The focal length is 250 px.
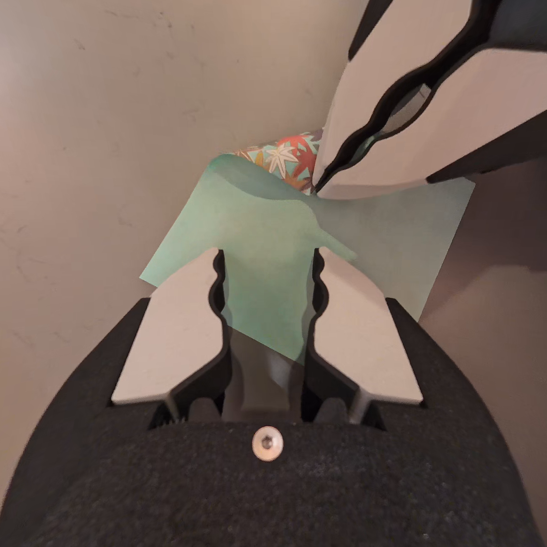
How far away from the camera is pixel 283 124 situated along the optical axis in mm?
159

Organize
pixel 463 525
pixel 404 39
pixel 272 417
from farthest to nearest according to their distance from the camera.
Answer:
pixel 272 417 → pixel 404 39 → pixel 463 525

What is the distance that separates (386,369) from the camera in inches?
2.66

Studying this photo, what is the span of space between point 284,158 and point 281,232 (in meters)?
0.041

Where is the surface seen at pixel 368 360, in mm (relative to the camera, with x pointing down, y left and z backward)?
(24, -26, -70)

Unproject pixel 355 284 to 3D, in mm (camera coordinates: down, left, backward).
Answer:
(4, -32, -98)

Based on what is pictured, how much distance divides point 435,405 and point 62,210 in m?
0.190

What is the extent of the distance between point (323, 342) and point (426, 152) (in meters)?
0.082

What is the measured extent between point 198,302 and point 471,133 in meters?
0.110

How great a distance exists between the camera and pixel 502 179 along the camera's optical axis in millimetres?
166

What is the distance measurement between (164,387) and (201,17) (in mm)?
224

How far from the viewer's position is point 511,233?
16.1 centimetres

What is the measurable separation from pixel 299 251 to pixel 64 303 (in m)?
0.133

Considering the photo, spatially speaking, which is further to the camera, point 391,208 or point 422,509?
point 391,208

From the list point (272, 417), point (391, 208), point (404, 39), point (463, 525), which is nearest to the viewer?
point (463, 525)

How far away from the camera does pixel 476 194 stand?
0.163 metres

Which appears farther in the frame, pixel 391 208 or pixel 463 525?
pixel 391 208

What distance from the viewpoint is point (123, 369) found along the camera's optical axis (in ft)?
0.220

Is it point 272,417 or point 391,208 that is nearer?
point 272,417

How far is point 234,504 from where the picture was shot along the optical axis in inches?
1.66

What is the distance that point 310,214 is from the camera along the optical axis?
0.153 meters

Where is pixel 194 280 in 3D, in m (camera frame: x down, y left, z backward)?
(0.003, 0.031, -0.100)

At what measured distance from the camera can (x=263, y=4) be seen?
0.168 meters
